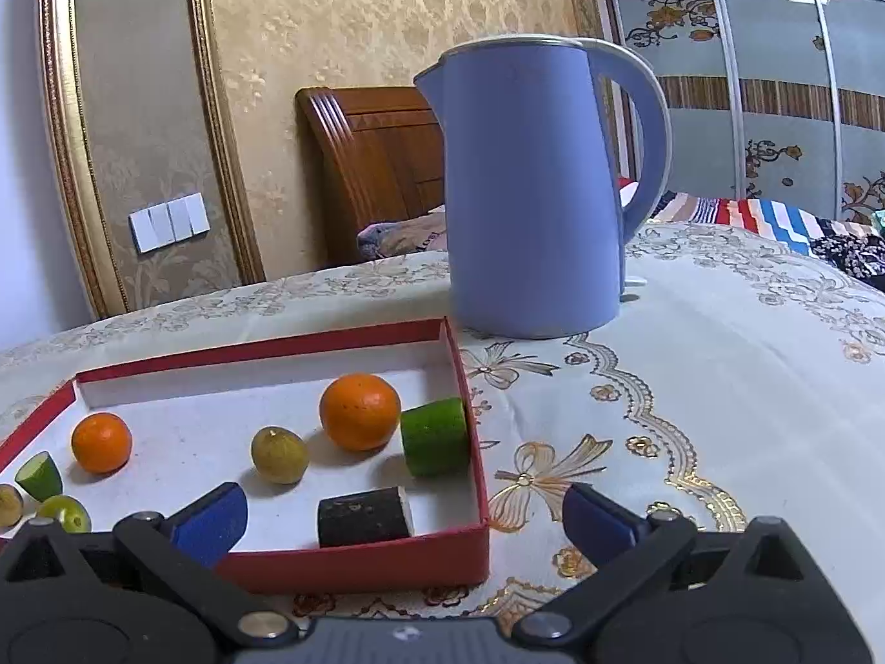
From the image, the width of the green chunk near (434, 430) is estimated at 30 millimetres.
The jug near (538, 224) has a depth from the camera of 330 millimetres.
Measured from the camera, the shallow red-rimmed white tray near (193, 410) is 324 millimetres away.
